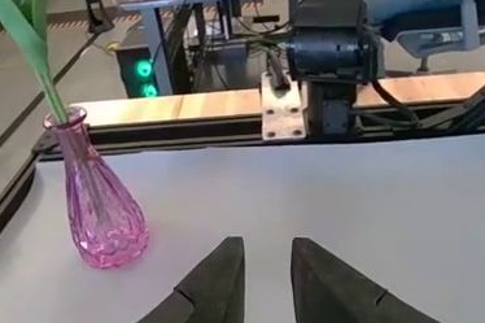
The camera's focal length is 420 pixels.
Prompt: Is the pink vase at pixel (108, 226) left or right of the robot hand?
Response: left

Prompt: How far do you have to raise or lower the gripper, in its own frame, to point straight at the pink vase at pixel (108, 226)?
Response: 10.4 cm down

